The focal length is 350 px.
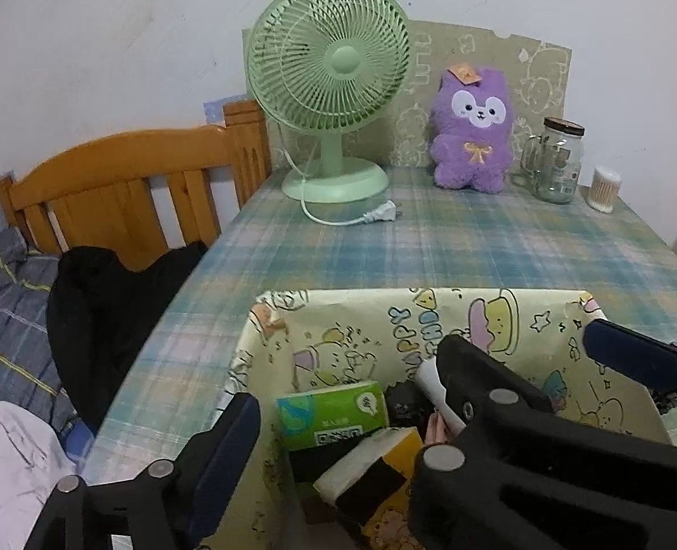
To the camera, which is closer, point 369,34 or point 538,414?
point 538,414

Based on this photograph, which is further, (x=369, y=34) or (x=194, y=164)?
(x=194, y=164)

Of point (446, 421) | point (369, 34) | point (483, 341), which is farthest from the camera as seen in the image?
point (369, 34)

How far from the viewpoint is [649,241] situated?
415mm

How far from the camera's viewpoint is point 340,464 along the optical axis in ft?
0.46

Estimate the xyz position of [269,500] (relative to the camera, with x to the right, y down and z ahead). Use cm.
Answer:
(-3.4, 10.3, 13.7)

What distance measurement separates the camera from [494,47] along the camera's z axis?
48.4cm

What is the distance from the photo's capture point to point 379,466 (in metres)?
0.13

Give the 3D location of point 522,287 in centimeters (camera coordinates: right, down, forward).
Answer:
(19.1, 1.0, 33.4)

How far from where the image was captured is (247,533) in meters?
0.11

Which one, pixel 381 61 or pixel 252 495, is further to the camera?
pixel 381 61

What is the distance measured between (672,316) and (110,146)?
1031 millimetres

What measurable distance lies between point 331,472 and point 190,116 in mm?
692

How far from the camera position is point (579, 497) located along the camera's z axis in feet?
0.13

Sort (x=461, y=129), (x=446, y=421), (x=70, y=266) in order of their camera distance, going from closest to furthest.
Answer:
1. (x=446, y=421)
2. (x=461, y=129)
3. (x=70, y=266)

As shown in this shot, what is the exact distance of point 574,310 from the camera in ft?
0.57

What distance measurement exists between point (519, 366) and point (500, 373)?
0.456ft

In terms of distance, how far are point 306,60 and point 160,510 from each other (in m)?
0.43

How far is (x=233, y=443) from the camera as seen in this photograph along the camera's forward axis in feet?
0.28

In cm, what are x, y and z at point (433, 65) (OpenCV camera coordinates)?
(15.5, -37.0, 52.6)

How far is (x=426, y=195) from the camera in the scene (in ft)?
1.74

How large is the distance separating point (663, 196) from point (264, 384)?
91.2cm

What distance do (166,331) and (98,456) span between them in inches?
5.51
